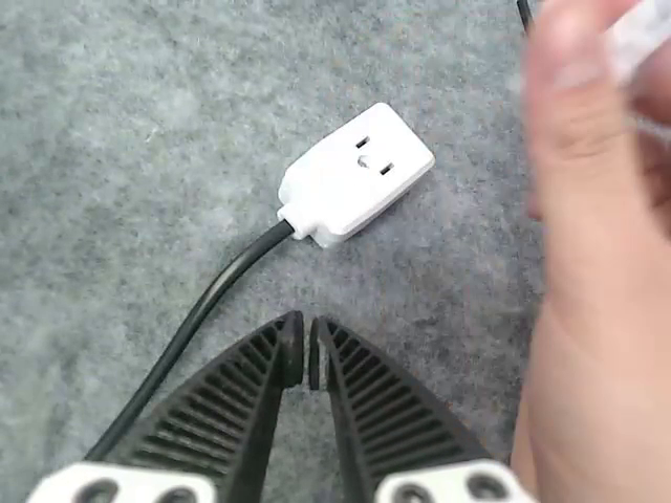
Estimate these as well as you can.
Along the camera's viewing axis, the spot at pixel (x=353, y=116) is 19 cm out.
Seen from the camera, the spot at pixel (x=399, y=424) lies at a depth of 9 cm.
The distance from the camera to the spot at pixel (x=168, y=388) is 13 cm.
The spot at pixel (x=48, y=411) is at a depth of 12 cm.
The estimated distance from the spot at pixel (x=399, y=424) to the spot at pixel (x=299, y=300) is 7 cm.
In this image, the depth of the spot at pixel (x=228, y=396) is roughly 10 cm.
